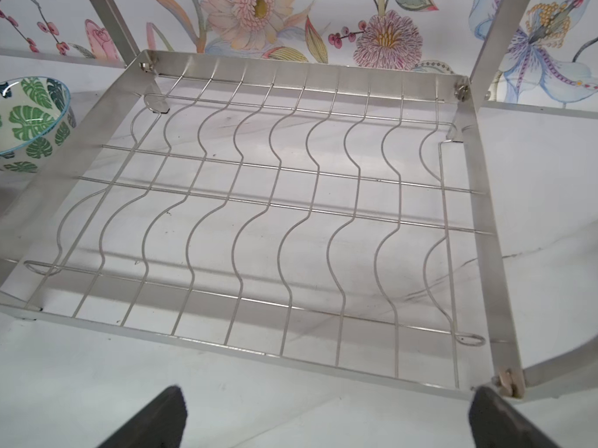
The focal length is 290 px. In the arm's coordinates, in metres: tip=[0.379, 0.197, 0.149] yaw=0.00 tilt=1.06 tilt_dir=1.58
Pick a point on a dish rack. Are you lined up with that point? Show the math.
Dish rack: at (258, 209)
Going straight down, the gripper lands at: (330, 430)
Offset right in the picture: about -0.069 m
Offset up in the picture: about 0.168 m
Picture right, in the arm's axes = (cos(yaw), sin(yaw)) = (cos(0.00), sin(0.00)) = (1.000, 0.000)
Picture up, in the arm's axes = (-sin(yaw), cos(yaw)) = (0.000, 1.000)
Move = offset right * picture right + offset up * picture up = -0.069 * (1.000, 0.000) + 0.168 * (0.000, 1.000) = (-0.069, 0.168) m
Goal = tip + move = (0.379, 0.197) + (-0.069, 0.168) = (0.310, 0.365) m
Length of the move = sqrt((-0.069)^2 + 0.168^2) = 0.182 m
Lined up (within 0.02 m)? 0.182 >= 0.02, so no
